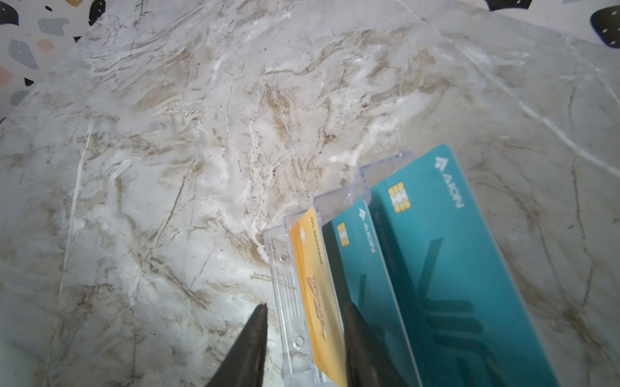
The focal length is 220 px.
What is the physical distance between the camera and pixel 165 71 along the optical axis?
28.2cm

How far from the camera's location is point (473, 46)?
0.207 m

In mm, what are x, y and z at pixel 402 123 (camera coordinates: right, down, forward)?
(88, -59, 200)

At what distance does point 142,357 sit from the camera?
0.623ft

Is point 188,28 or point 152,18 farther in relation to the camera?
point 152,18

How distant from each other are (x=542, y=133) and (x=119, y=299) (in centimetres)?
39.7

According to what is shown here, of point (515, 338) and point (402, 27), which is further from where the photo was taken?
point (402, 27)

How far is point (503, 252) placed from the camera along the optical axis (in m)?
0.158

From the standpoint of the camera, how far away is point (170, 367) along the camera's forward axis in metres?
0.183

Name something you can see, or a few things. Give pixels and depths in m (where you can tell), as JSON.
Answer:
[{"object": "gold card", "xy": [312, 268], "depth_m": 0.137}, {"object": "clear rack", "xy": [285, 284]}]

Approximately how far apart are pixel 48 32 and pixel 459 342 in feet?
2.049

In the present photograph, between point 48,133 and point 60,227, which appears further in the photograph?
point 48,133

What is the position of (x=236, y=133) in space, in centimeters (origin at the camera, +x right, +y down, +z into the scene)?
(-7.6, -5.8, 23.3)

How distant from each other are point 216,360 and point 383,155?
215 mm

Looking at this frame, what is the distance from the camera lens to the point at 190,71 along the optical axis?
0.895 ft

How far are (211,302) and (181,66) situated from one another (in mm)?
268

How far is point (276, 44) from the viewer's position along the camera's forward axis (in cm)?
25.7

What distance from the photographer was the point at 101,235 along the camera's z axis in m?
0.233
